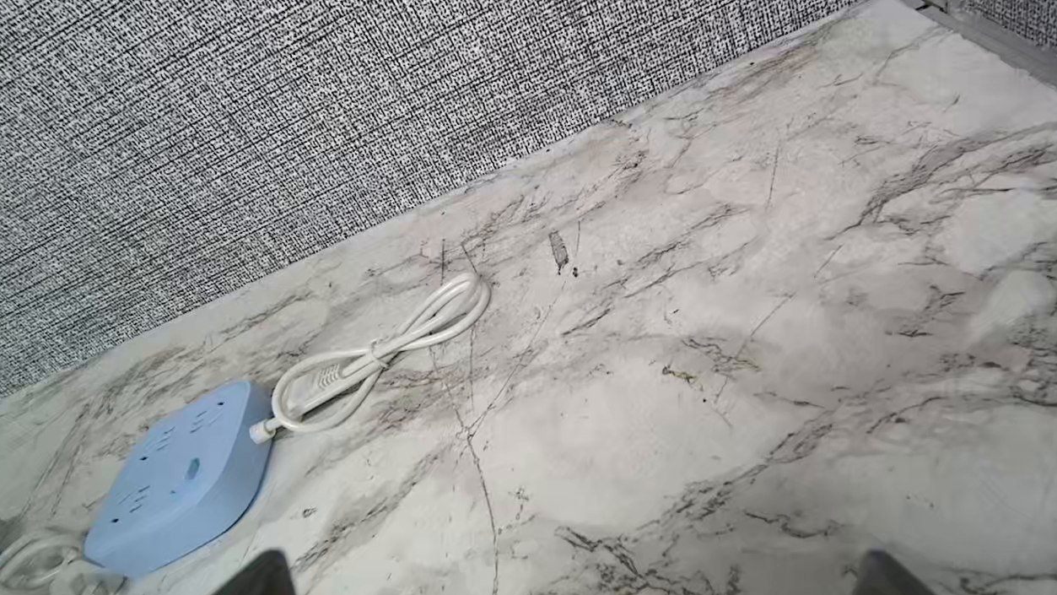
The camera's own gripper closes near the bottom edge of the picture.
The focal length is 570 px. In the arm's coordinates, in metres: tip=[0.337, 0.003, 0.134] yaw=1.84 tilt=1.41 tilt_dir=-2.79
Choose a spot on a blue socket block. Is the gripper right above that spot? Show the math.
Blue socket block: at (182, 491)
Spot straight below the gripper: below the picture
Error right in the picture ~ -0.291 m
Error up in the picture ~ 0.140 m
Picture right, in the arm's axes = (cos(yaw), sin(yaw)) = (cos(1.84), sin(1.84)) = (-0.266, 0.964)
Picture up, in the arm's axes = (-sin(yaw), cos(yaw)) = (-0.964, -0.266)
Move = error right * picture right + error up * picture up = -0.291 * (-0.266, 0.964) + 0.140 * (-0.964, -0.266) = (-0.058, -0.318) m
Goal = tip + move = (0.337, 0.003) + (-0.058, -0.318) = (0.279, -0.315) m
Length of the move = sqrt((-0.058)**2 + (-0.318)**2) = 0.323 m
Lined up (within 0.02 m)? 0.323 >= 0.02, so no
